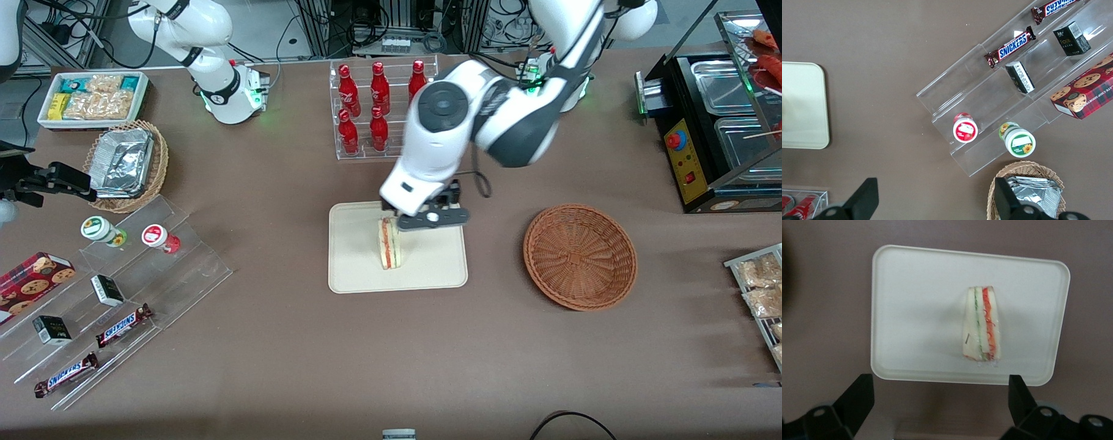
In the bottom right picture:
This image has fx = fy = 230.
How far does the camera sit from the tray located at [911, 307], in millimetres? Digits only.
448
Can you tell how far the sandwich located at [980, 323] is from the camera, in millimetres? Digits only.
400
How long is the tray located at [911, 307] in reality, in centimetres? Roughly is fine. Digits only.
39
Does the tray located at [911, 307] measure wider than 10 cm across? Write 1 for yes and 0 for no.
1
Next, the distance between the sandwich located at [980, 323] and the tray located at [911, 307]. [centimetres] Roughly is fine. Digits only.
14
